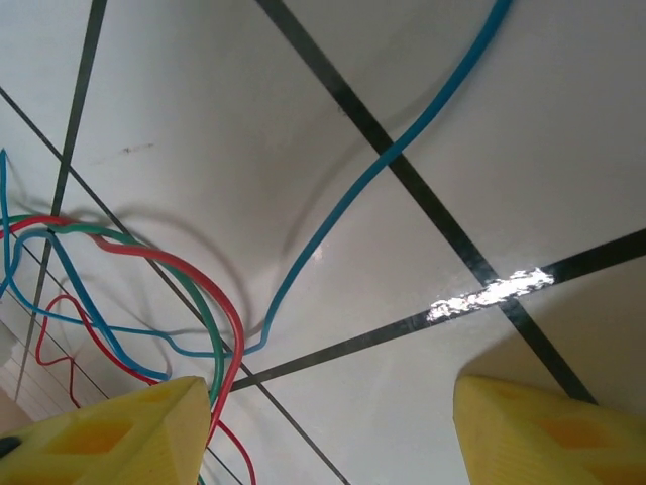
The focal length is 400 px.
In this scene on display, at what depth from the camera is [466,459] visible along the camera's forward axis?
8.6 cm

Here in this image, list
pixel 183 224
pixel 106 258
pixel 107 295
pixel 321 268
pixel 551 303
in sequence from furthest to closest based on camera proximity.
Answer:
pixel 107 295, pixel 106 258, pixel 183 224, pixel 321 268, pixel 551 303

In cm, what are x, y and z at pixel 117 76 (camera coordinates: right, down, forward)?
(-5.1, -4.2, 9.8)

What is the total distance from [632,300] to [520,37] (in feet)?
0.14

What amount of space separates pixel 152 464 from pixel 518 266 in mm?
70

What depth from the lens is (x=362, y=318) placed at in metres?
0.10

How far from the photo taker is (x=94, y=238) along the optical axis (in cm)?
14.2

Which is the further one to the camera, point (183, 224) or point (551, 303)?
point (183, 224)

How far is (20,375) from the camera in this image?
45.1 centimetres

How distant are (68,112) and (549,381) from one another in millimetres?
144

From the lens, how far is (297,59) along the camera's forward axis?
0.232 feet

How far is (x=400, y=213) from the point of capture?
76mm

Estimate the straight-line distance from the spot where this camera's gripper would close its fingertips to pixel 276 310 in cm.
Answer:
3.1

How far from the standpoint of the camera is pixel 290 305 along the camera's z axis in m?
0.11

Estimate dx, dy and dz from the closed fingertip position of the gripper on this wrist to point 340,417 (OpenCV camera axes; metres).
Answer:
(0.004, 0.020, 0.034)

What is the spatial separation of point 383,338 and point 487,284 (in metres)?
0.03

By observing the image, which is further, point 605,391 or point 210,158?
point 210,158

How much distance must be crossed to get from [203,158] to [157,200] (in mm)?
29

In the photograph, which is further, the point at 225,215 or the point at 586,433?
the point at 225,215

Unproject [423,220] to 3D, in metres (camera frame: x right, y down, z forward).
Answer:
(0.019, -0.005, 0.074)

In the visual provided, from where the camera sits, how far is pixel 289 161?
8.4 centimetres

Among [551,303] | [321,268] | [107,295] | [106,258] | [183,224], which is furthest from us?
[107,295]

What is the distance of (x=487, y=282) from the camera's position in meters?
0.07

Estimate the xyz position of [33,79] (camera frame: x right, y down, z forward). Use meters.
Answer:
(-0.087, -0.050, 0.119)

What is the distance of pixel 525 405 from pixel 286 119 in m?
0.07

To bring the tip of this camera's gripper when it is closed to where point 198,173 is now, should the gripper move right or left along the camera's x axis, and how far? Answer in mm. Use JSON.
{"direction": "left", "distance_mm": 34}

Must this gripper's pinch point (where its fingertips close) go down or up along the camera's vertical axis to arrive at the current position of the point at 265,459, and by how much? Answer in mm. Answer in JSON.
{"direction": "down", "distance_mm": 62}
